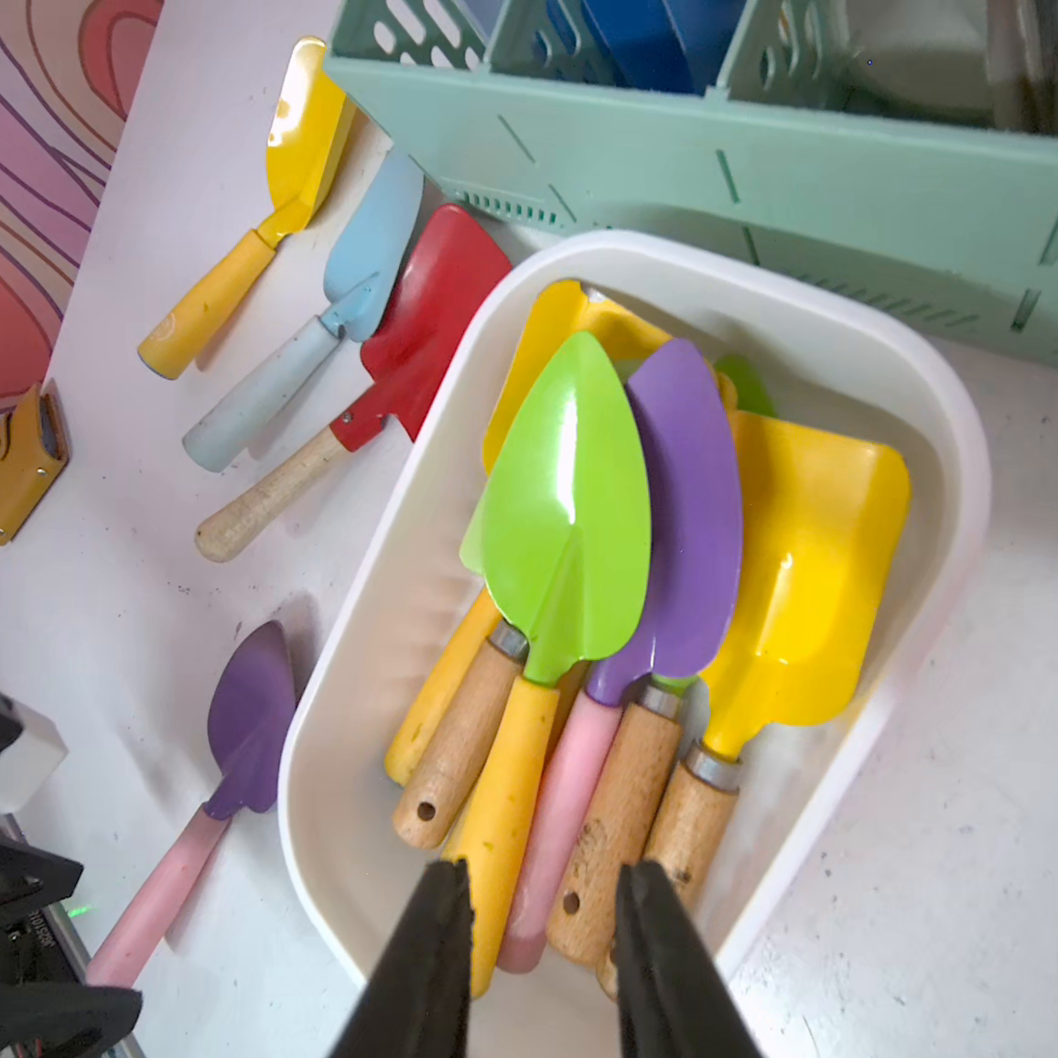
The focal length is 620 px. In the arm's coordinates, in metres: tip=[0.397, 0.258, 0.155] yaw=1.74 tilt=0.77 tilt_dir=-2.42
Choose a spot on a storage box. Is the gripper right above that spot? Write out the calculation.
Storage box: at (656, 256)
Where the gripper would land: (724, 774)
Offset right in the picture ≈ -0.005 m
Offset up in the picture ≈ 0.145 m
Picture right, in the arm's axes = (cos(yaw), sin(yaw)) = (cos(1.74), sin(1.74)) = (-0.168, 0.986)
Picture up, in the arm's axes = (-sin(yaw), cos(yaw)) = (-0.986, -0.168)
Move = offset right * picture right + offset up * picture up = -0.005 * (-0.168, 0.986) + 0.145 * (-0.986, -0.168) = (-0.142, -0.029) m
New position = tip + move = (0.397, 0.258) + (-0.142, -0.029) = (0.255, 0.229) m
Distance to move = sqrt((-0.142)^2 + (-0.029)^2) = 0.145 m
Lined up (within 0.02 m)? 0.145 >= 0.02, so no
